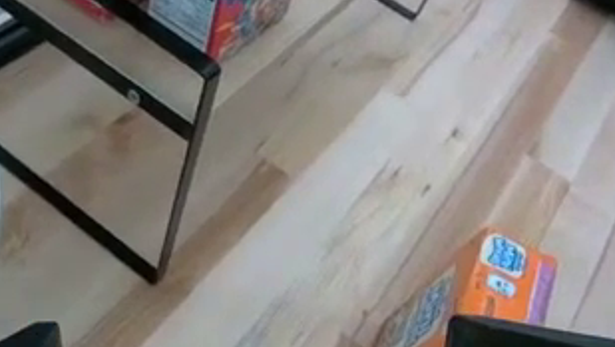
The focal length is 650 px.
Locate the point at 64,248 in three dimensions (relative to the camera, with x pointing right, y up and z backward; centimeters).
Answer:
(-15.6, -4.7, -39.5)

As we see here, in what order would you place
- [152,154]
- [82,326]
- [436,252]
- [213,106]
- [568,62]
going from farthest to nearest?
1. [568,62]
2. [436,252]
3. [152,154]
4. [82,326]
5. [213,106]

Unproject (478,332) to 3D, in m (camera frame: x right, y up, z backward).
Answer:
(0.025, -0.023, -0.099)

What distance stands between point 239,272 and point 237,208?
0.052 meters

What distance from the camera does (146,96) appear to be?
30.2 cm

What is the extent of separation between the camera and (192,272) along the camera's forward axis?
416 millimetres

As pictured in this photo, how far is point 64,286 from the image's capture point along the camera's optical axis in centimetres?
38.0

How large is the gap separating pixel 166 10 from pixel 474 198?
0.324 metres

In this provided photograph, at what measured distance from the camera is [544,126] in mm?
631

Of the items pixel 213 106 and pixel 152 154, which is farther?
pixel 152 154

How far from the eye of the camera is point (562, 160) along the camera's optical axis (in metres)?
0.609

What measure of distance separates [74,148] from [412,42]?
347mm

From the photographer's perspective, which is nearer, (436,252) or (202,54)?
(202,54)

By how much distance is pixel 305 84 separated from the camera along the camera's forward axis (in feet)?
1.852

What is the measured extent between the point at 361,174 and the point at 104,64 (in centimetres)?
26.1

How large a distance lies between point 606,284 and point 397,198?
0.172 metres

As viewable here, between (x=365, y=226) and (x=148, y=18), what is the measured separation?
10.17 inches

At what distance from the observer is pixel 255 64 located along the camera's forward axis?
334mm

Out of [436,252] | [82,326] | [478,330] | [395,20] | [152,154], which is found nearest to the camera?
[478,330]

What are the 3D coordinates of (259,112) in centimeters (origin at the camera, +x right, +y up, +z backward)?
(-4.0, 4.8, -52.5)

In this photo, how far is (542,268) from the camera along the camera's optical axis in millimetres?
341

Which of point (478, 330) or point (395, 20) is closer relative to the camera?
point (478, 330)

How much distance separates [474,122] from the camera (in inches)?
23.73
